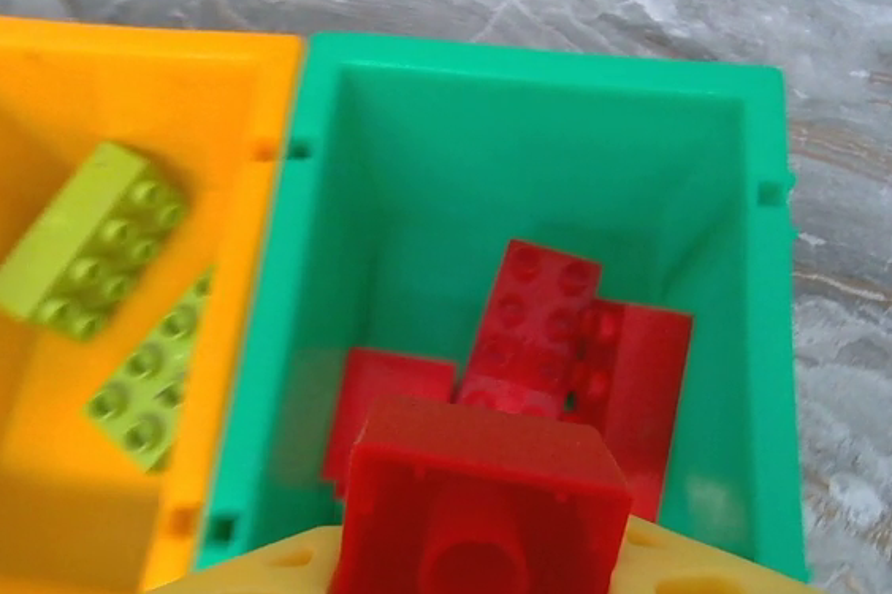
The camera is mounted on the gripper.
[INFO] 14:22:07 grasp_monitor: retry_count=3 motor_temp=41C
Quick one: is the green bin at (545, 62) leftward of the tool tip? Answer in JSON. Answer: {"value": false}
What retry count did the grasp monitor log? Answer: 3 retries
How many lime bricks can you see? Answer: There are two lime bricks.
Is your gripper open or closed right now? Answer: Closed around an object
Required end-effector translation to the red brick at (479, 529), in metres? Answer in JSON. Positive means right and down and forward. Answer: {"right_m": 0.002, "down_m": -0.025, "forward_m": -0.022}
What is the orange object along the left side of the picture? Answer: It is an orange plastic bin.
